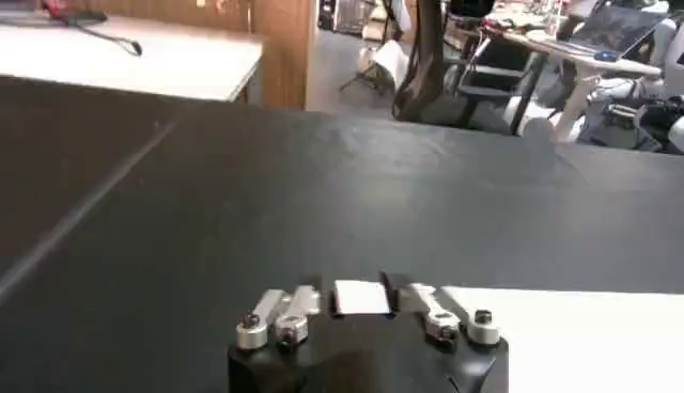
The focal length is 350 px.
distance camera to the surface at (426, 264): 30.0 cm
spatial distance the surface at (316, 276) to the surface at (528, 234): 22.0 cm
the surface at (416, 154) to the surface at (88, 35) straight line: 83.6 cm
measured depth of the surface at (416, 154): 47.1 cm
the surface at (528, 234) vs the surface at (316, 276) nearer: the surface at (316, 276)
d_depth(the surface at (88, 35), the surface at (682, 205)): 38.9 cm
